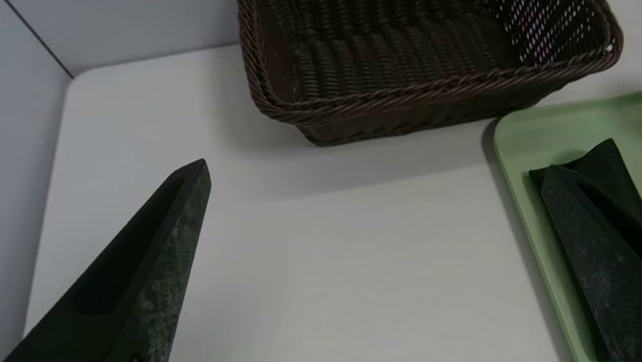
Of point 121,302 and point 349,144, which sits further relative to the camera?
point 349,144

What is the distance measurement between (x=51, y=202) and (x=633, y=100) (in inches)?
22.57

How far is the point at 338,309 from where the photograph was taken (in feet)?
1.178

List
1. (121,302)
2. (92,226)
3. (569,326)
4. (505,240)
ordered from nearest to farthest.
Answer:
(121,302) → (569,326) → (505,240) → (92,226)

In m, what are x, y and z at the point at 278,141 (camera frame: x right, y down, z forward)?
(-0.041, -0.039, 0.450)

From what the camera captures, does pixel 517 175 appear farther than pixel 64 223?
No

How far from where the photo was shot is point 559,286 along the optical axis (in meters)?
0.345

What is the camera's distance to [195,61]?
0.522 metres

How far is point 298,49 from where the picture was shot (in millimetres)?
489

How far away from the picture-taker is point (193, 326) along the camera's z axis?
36.6cm

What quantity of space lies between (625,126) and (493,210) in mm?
160

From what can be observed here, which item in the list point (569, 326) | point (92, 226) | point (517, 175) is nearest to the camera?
point (569, 326)

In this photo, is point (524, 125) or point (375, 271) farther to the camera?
point (524, 125)

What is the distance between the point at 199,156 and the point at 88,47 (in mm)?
189

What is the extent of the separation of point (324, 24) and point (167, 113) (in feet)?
0.628

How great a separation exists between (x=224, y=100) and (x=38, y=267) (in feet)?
0.769

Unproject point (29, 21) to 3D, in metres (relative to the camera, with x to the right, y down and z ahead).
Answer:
(-0.293, -0.161, 0.468)

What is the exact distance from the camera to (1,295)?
1.308 ft

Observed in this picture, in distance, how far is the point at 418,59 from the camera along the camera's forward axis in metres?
0.470

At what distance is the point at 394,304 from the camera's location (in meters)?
0.356

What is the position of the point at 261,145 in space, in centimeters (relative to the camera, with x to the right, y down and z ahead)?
(-5.8, -3.5, 45.1)

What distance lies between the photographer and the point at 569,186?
0.356 feet

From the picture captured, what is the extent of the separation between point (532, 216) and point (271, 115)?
0.774 ft
